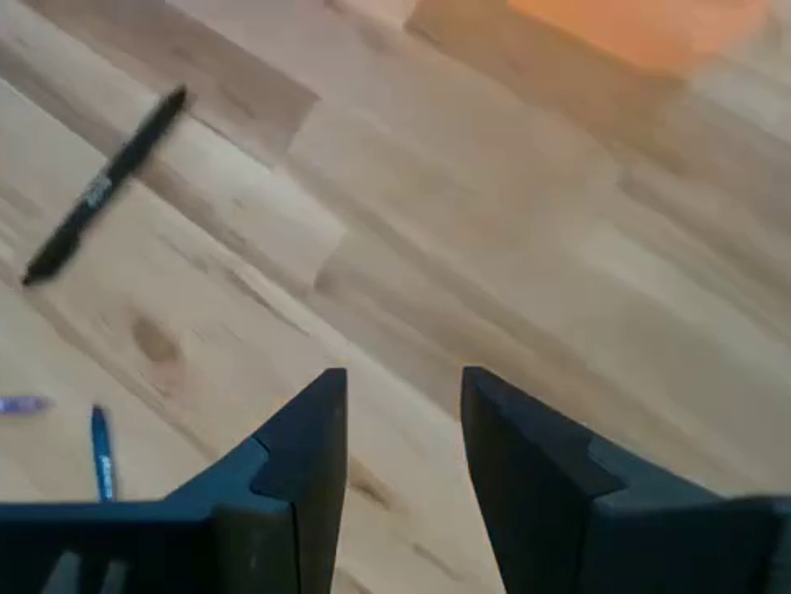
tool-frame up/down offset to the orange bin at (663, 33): up: 3.2 inches
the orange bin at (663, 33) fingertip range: 7.9 inches
